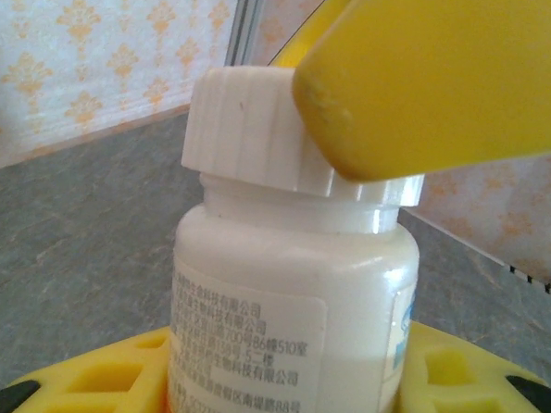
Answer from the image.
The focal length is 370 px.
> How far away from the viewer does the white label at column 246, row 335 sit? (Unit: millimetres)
54 millimetres from the camera.
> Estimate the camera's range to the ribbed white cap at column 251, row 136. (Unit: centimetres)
The camera is 5.3 centimetres from the ribbed white cap at column 251, row 136.
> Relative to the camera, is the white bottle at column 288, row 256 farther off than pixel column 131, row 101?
Nope
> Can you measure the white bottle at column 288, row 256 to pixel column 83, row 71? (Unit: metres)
The distance is about 0.552 metres.
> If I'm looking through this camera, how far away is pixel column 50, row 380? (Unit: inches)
Close to 2.4 inches.
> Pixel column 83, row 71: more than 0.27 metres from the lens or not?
Yep
